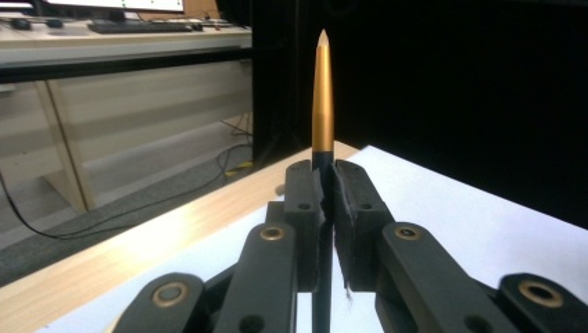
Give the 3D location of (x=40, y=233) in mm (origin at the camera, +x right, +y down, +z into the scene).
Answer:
(-1059, 280, 1246)

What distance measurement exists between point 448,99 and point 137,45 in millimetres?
1223

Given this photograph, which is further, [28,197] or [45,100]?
[28,197]

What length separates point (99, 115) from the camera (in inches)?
49.56

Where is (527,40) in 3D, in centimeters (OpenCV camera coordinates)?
(67.8, -36.6, 86.8)

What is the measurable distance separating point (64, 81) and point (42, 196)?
1.797 feet

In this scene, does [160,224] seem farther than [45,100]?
No

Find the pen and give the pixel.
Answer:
(322, 97)

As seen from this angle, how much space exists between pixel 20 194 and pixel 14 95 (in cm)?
47.6

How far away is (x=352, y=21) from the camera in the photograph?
4.047ft

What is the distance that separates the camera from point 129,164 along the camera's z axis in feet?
5.236

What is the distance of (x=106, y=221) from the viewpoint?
1.354 m

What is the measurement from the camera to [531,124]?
90.8 centimetres

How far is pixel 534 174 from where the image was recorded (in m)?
0.940

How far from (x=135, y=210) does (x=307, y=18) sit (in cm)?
119.6

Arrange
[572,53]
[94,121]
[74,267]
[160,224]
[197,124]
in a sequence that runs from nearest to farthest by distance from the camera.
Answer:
[74,267]
[160,224]
[572,53]
[94,121]
[197,124]

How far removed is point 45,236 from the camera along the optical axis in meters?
1.243

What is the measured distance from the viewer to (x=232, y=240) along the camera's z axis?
38.6 centimetres
